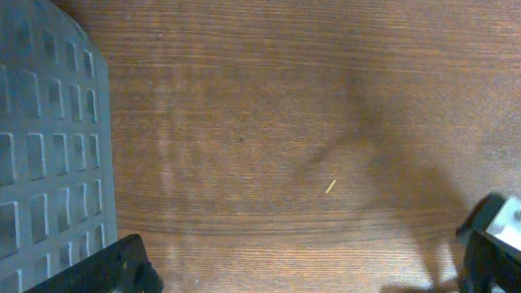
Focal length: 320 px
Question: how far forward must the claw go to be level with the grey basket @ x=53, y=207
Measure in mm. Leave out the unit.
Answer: 102

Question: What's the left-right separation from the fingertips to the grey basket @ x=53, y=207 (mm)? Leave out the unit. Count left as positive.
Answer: 174

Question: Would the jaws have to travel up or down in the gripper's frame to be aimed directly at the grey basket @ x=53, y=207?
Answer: down

